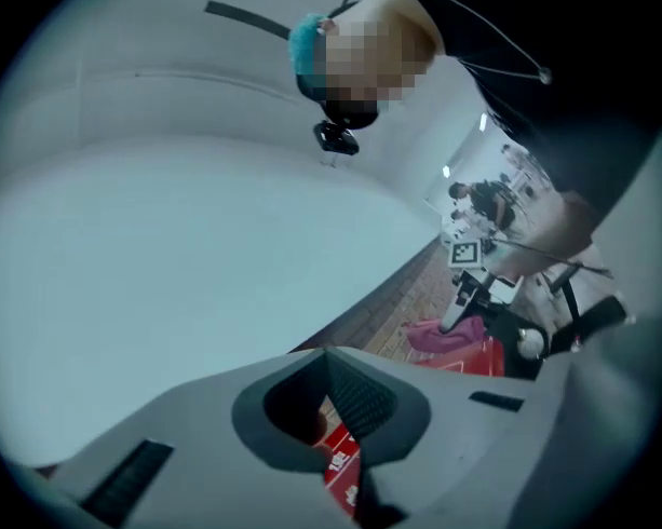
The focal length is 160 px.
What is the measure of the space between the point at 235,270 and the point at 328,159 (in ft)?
6.341

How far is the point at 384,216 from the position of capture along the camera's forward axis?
1351mm

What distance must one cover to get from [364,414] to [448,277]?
2013 millimetres

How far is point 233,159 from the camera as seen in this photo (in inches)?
33.56

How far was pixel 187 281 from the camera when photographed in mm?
281

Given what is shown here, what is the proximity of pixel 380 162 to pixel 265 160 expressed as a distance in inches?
87.28

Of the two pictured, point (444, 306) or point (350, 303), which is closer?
point (350, 303)

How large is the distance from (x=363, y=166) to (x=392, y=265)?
2252 mm

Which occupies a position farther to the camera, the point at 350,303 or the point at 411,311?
the point at 411,311

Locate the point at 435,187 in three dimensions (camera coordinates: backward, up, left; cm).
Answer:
(-305.4, 170.3, -231.3)

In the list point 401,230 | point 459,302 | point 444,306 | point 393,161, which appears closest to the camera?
point 459,302

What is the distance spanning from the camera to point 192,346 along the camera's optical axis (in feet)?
0.692

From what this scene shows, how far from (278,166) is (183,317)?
1175 mm

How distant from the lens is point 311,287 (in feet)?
1.457

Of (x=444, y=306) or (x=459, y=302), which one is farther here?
(x=444, y=306)

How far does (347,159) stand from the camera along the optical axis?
6.797ft

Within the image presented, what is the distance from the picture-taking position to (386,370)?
2.86 inches

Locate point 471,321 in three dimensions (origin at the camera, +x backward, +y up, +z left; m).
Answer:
(-0.245, -0.106, -0.268)

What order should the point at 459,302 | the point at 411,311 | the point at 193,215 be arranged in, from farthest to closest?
the point at 411,311 → the point at 193,215 → the point at 459,302

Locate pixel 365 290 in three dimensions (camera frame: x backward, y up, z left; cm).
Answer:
(-54.5, -9.1, -11.9)

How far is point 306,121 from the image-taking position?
149.4 cm

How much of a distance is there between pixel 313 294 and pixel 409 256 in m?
0.787

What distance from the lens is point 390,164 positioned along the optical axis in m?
2.638
